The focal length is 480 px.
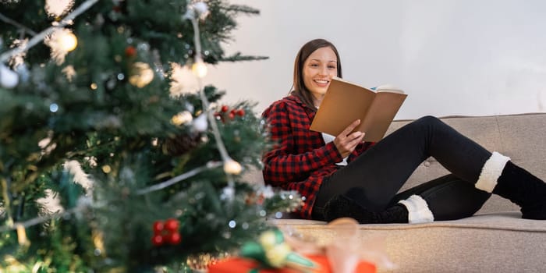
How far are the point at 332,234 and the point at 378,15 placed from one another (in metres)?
1.42

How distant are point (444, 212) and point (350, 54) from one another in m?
1.11

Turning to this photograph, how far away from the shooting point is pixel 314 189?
146 cm

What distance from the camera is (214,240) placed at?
0.62 meters

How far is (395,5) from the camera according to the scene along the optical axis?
2338 millimetres

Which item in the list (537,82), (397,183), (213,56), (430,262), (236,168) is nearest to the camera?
(236,168)

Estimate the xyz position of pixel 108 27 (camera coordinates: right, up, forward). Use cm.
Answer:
(-24, 16, 72)

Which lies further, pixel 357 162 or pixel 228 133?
pixel 357 162

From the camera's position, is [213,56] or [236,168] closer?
[236,168]

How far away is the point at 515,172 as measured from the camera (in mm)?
1308

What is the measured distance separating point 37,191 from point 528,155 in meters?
1.54

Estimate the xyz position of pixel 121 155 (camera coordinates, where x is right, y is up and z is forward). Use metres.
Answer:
(-0.23, -0.03, 0.75)

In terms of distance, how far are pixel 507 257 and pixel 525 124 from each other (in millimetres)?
742

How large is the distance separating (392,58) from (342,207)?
4.05 feet

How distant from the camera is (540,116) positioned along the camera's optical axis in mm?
1729

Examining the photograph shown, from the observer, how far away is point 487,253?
115cm

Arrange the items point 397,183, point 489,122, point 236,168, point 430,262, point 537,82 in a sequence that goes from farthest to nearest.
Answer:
point 537,82 > point 489,122 > point 397,183 > point 430,262 > point 236,168

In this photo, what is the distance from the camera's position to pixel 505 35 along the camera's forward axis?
2.28m

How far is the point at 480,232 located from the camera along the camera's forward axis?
116 centimetres

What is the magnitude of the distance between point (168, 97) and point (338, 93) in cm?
75

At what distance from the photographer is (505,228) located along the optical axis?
1.16 meters

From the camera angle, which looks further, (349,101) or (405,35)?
(405,35)

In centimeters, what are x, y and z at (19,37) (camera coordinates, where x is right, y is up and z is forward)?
(-38, 15, 73)
